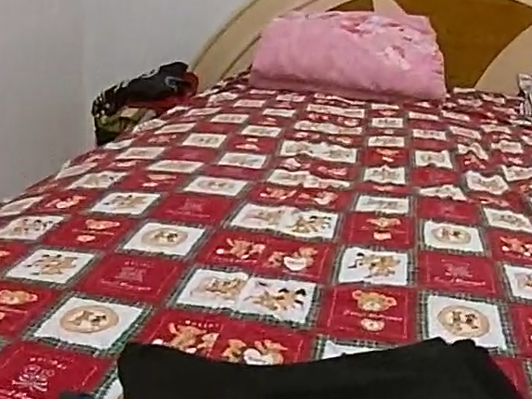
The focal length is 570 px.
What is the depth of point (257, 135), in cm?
111.6
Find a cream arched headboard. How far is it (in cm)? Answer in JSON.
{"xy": [512, 15], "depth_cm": 180.1}
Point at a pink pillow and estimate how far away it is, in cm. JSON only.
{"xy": [378, 57], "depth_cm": 156.0}
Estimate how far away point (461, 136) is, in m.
1.251
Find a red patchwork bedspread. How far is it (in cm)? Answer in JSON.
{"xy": [259, 228], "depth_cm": 70.0}
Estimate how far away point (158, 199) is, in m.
0.755
